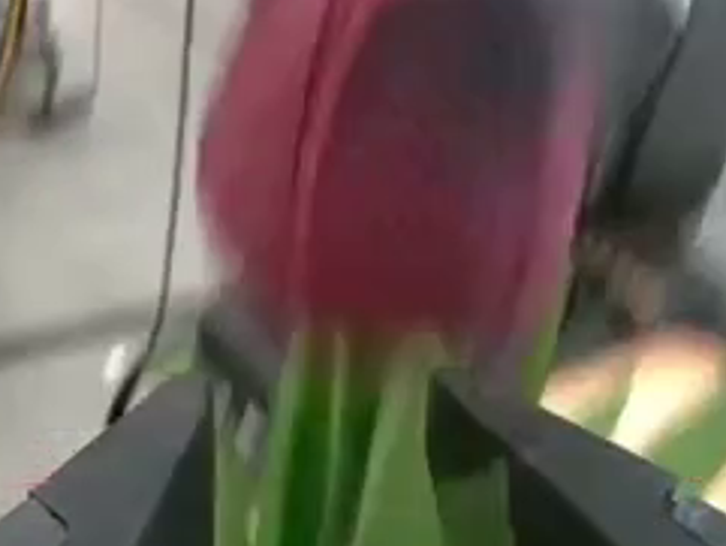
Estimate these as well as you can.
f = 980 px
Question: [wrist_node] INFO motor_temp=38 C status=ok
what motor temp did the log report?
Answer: 38 C

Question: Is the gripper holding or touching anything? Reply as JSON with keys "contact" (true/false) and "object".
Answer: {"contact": true, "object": "green stems or leaves below the red bloom"}

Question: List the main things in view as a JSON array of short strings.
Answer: ["red flower with green stems or leaves", "two dark gripper fingers", "thin dark cable", "pale surface"]

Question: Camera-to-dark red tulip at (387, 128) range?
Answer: About 0.11 meters.

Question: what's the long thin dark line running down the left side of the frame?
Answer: It looks like a cable or cord.

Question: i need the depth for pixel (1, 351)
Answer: About 1.89 meters.

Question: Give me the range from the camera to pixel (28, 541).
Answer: About 0.06 meters.

